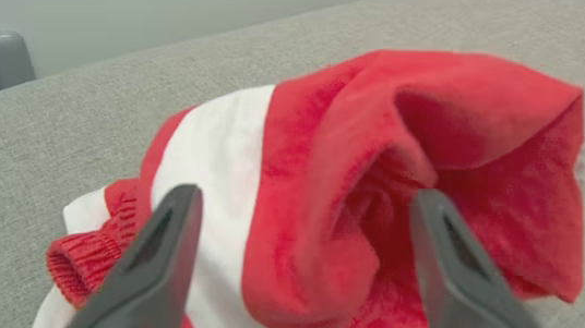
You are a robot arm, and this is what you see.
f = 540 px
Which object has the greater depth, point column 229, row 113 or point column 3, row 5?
Point column 3, row 5 is deeper.
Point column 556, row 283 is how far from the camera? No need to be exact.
Approximately 17 cm.
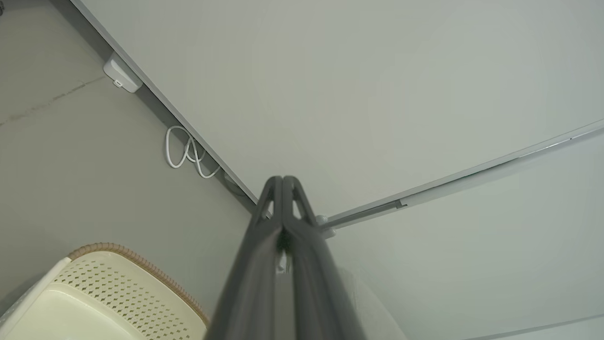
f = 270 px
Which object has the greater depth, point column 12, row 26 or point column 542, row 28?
Point column 542, row 28 is deeper.
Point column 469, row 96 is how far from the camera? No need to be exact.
Approximately 66 cm.
